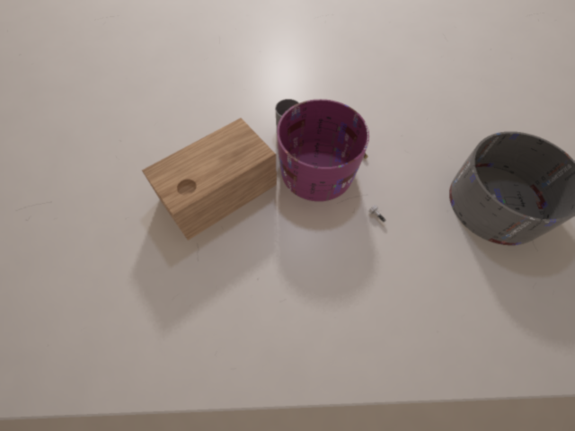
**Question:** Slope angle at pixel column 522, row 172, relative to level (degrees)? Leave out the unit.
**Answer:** 85

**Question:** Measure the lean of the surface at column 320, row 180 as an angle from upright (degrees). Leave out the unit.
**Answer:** 2

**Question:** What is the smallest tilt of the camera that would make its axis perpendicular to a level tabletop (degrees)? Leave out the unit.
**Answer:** 29

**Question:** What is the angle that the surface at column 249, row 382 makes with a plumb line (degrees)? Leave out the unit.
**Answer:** 90

